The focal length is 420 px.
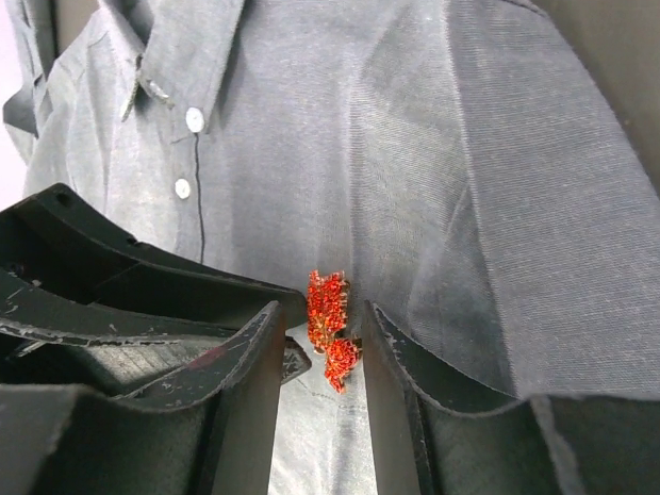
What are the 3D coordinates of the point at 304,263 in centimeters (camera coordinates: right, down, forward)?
(-1.1, 0.7, 17.7)

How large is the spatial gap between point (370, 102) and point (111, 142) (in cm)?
25.7

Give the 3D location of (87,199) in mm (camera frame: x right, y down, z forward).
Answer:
(-209, -41, 360)

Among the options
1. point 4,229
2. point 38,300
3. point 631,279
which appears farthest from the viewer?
point 4,229

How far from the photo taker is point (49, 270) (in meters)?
0.17

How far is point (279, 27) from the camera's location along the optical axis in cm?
16.3

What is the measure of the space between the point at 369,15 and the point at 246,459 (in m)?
0.13

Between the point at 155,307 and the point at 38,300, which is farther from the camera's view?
the point at 155,307

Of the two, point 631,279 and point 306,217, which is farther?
point 306,217

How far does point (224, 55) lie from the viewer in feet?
0.60

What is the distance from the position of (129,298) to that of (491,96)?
6.16 inches

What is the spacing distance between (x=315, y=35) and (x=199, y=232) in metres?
0.13

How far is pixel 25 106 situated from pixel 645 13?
1.787ft

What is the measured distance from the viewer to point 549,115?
0.10 m

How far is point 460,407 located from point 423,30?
0.10 metres

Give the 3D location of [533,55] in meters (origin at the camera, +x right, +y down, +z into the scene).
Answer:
(0.048, -0.045, 0.097)

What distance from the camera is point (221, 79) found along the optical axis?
0.646 ft

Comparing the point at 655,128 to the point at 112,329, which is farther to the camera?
the point at 112,329

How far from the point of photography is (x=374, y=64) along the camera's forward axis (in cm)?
13.1

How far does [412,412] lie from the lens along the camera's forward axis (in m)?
0.06

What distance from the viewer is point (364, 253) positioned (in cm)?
14.9

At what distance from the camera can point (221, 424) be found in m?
0.06

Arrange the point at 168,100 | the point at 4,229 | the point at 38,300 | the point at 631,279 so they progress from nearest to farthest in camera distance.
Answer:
the point at 631,279 < the point at 38,300 < the point at 4,229 < the point at 168,100
